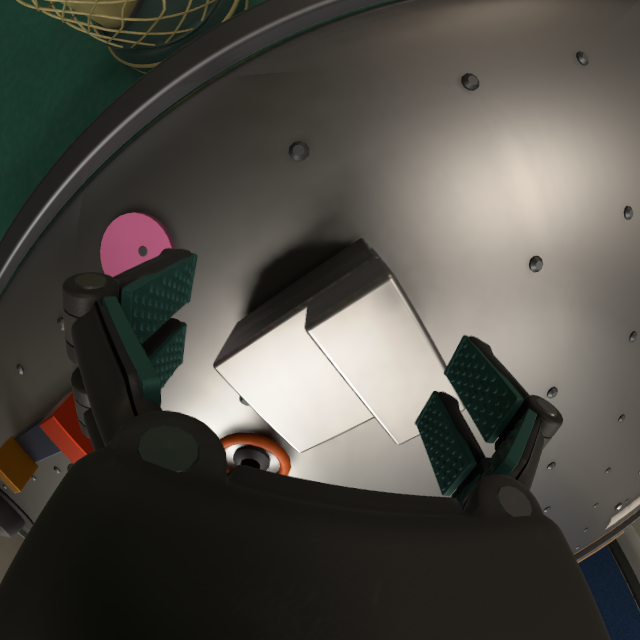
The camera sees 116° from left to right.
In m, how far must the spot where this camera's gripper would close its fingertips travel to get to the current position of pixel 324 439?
0.22

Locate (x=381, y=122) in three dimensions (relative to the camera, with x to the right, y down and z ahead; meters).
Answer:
(0.064, -0.204, 0.279)

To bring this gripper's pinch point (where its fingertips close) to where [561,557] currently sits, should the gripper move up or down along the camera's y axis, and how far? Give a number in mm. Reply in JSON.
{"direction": "down", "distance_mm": 24}

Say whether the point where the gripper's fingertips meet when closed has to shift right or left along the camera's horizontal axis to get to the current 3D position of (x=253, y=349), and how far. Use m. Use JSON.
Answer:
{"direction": "left", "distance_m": 0.058}

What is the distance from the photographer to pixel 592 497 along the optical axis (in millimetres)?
595

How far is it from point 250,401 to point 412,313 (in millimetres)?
178

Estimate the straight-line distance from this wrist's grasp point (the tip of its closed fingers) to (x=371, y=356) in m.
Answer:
0.10

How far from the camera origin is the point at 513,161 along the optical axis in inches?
11.28

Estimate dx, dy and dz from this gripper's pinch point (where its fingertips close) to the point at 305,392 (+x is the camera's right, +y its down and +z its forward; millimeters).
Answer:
(-13, 55, 160)

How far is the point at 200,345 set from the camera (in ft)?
1.26

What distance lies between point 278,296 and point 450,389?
198 mm

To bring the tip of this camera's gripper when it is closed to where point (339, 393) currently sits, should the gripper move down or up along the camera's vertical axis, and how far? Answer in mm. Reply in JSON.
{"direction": "down", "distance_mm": 56}

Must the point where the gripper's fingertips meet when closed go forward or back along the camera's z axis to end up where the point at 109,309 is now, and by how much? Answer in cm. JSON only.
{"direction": "back", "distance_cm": 6.9}

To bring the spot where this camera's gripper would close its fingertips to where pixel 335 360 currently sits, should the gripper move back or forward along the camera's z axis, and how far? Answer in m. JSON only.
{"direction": "forward", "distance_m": 0.088}

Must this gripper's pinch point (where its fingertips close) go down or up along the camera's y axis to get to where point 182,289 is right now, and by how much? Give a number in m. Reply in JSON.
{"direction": "up", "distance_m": 0.023}

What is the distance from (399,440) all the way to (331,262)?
180 mm

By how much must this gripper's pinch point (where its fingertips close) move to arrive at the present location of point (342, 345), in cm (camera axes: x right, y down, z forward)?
(1.5, 0.5, 8.4)

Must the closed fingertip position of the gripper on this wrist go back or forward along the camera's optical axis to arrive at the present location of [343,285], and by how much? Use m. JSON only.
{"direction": "forward", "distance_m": 0.099}

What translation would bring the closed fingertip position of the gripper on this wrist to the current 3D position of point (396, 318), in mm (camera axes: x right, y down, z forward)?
(50, -13, 75)

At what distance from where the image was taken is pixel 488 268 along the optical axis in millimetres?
340
